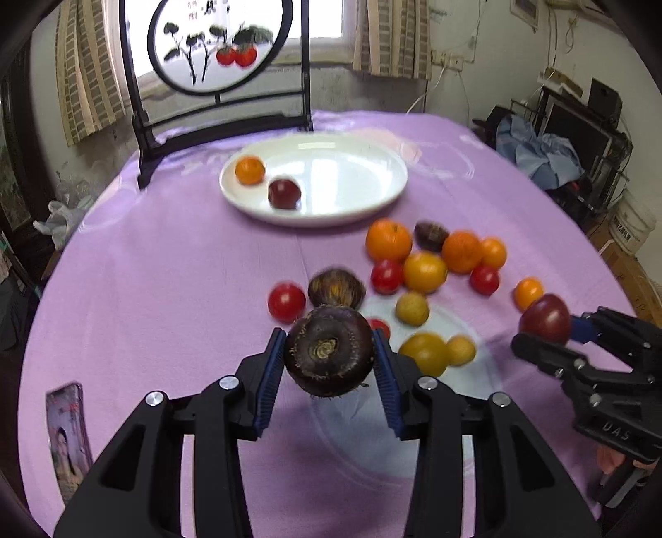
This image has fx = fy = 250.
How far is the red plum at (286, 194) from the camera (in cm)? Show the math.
Physical size ≈ 3.7 cm
Edges: (268, 194), (301, 194)
Size in the image = 301 - 268 = 33 px
Depth = focal length * physical size / size in the image = 250 * 3.7 / 33 = 28.0 cm
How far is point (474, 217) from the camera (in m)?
0.306
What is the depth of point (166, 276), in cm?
23.5
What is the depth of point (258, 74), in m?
0.330
